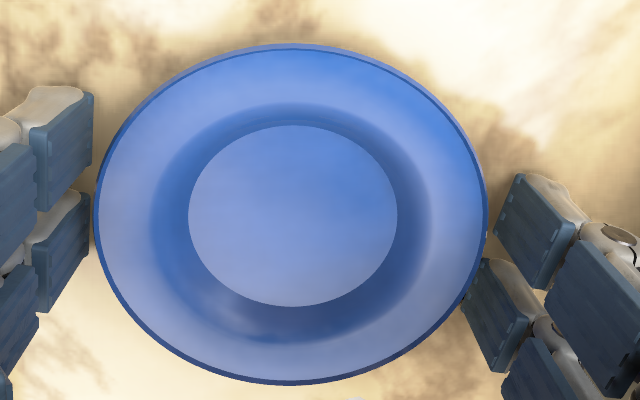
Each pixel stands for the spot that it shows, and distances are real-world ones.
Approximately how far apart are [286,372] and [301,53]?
93 millimetres

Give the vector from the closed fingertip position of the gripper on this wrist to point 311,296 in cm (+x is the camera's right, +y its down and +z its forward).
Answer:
(0.3, 2.2, 1.3)

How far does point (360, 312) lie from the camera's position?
0.16 m

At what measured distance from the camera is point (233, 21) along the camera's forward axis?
0.13 metres

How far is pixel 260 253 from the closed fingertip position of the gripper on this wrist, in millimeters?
15

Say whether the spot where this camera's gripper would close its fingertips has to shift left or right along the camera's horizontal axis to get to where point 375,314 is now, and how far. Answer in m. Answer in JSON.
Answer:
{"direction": "right", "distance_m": 0.021}

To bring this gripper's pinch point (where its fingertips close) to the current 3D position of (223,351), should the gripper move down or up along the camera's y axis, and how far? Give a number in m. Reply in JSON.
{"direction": "down", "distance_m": 0.037}

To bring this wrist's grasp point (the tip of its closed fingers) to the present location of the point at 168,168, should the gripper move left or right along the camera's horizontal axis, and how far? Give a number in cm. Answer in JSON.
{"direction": "left", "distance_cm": 3.1}

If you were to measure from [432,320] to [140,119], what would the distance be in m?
0.10

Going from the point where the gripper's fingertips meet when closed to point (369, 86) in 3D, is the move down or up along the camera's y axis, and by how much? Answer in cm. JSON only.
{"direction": "up", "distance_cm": 3.1}

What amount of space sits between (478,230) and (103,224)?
95 millimetres

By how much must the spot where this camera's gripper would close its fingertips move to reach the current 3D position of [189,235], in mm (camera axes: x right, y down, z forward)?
(-30, 4, 1)

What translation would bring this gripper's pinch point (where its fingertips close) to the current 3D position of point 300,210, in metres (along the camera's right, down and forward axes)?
(0.000, -0.003, -0.001)

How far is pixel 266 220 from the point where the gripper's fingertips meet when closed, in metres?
0.009

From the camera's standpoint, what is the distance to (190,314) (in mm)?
153

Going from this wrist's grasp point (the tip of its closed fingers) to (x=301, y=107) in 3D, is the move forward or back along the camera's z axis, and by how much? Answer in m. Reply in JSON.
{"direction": "back", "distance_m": 0.022}

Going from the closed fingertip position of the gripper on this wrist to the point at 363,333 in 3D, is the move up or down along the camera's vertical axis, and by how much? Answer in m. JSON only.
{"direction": "down", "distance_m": 0.032}

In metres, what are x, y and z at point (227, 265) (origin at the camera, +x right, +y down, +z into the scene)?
(-0.026, 0.018, 0.156)

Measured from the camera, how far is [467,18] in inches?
5.21

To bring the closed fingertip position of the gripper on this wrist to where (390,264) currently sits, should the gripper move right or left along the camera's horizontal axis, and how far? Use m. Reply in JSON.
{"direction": "right", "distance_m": 0.025}
